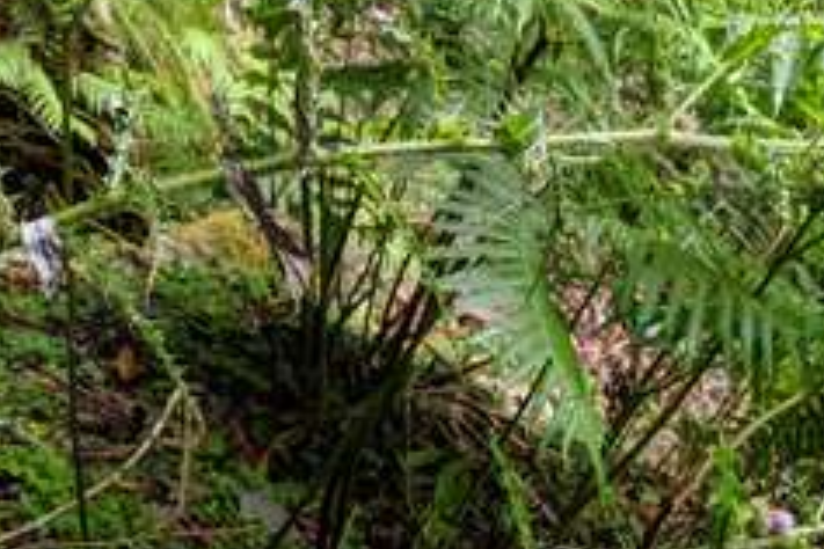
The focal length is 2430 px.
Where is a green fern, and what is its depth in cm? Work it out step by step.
Location: (519, 297)
Edges: (467, 165), (592, 460)
Span in pixels = sqrt((592 - 467)^2 + (460 - 165)^2) = 320 px
Real span: about 16.4 cm
Depth = focal length * real span / span in pixels = 2430 * 16.4 / 320 = 124.5 cm
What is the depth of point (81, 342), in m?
1.63
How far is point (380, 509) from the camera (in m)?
1.63
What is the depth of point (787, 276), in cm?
140.0
